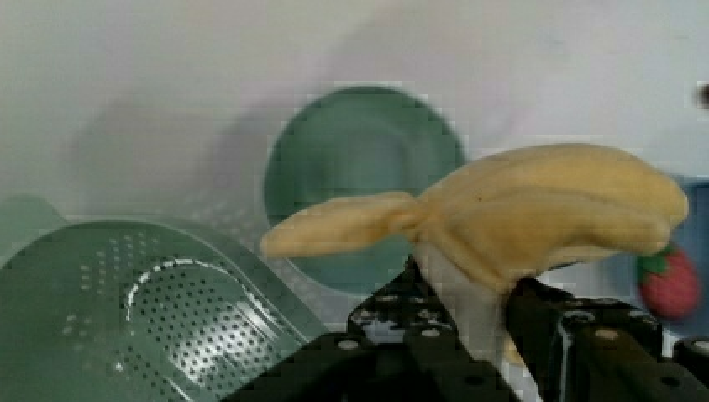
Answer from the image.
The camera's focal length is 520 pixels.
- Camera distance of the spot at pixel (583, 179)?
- That's 5.9 inches.
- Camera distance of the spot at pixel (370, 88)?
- That's 14.6 inches.
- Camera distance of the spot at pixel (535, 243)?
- That's 5.9 inches.
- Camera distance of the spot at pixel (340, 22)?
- That's 14.9 inches.
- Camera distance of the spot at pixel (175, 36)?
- That's 15.3 inches.
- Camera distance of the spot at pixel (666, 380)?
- That's 3.4 inches.
